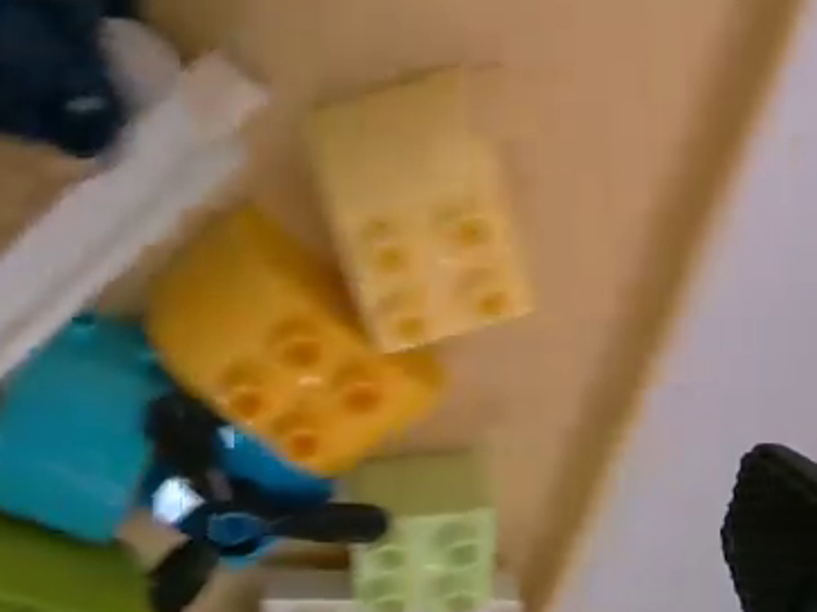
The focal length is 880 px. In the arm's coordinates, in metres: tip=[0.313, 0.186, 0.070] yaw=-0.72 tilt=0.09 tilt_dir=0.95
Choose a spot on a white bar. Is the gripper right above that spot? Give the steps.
White bar: pixel (39, 266)
Going straight down, the gripper lands at: (314, 215)
Error right in the picture ≈ -0.045 m
Error up in the picture ≈ 0.002 m
Picture right, in the arm's axes = (cos(yaw), sin(yaw)) = (cos(-0.72), sin(-0.72)) = (0.752, -0.659)
Picture up, in the arm's axes = (-sin(yaw), cos(yaw)) = (0.659, 0.752)
Move = error right × picture right + error up × picture up = -0.045 × (0.752, -0.659) + 0.002 × (0.659, 0.752) = (-0.033, 0.031) m
New position = tip + move = (0.313, 0.186) + (-0.033, 0.031) = (0.280, 0.217) m
Length of the move = √((-0.033)² + 0.031²) = 0.045 m
Lined up (within 0.02 m)? 0.045 ≥ 0.02, so no
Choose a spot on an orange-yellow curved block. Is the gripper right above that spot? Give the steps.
Orange-yellow curved block: pixel (286, 340)
Going straight down, the gripper lands at: (314, 215)
Error right in the picture ≈ -0.005 m
Error up in the picture ≈ -0.026 m
Picture right, in the arm's axes = (cos(yaw), sin(yaw)) = (cos(-0.72), sin(-0.72)) = (0.752, -0.659)
Picture up, in the arm's axes = (-sin(yaw), cos(yaw)) = (0.659, 0.752)
Move = error right × picture right + error up × picture up = -0.005 × (0.752, -0.659) + (-0.026) × (0.659, 0.752) = (-0.021, -0.016) m
New position = tip + move = (0.313, 0.186) + (-0.021, -0.016) = (0.292, 0.170) m
Length of the move = √((-0.021)² + (-0.016)²) = 0.026 m
Lined up (within 0.02 m)? 0.026 ≥ 0.02, so no
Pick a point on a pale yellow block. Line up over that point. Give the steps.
Pale yellow block: pixel (424, 208)
Going straight down, the gripper lands at: (314, 215)
Error right in the picture ≈ 0.021 m
Error up in the picture ≈ 0.002 m
Picture right, in the arm's axes = (cos(yaw), sin(yaw)) = (cos(-0.72), sin(-0.72)) = (0.752, -0.659)
Picture up, in the arm's axes = (-sin(yaw), cos(yaw)) = (0.659, 0.752)
Move = error right × picture right + error up × picture up = 0.021 × (0.752, -0.659) + 0.002 × (0.659, 0.752) = (0.017, -0.012) m
New position = tip + move = (0.313, 0.186) + (0.017, -0.012) = (0.330, 0.174) m
Length of the move = √(0.017² + (-0.012)²) = 0.021 m
Lined up before the move (within 0.02 m)? 0.021 ≥ 0.02, so no
